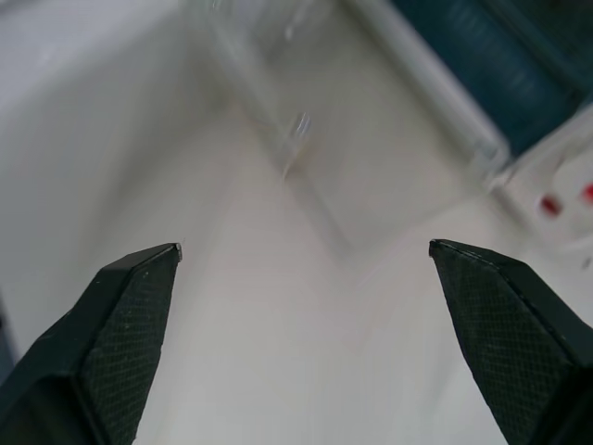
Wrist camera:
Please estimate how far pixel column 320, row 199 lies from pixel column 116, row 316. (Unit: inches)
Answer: 8.4 inches
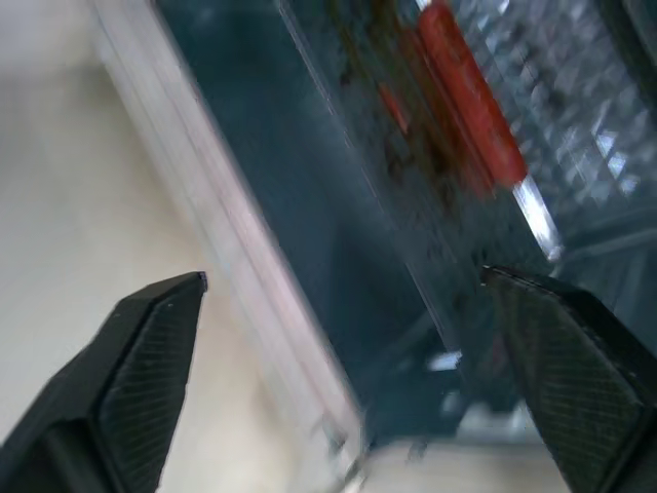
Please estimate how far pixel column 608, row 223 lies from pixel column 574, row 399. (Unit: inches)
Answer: 11.2 inches
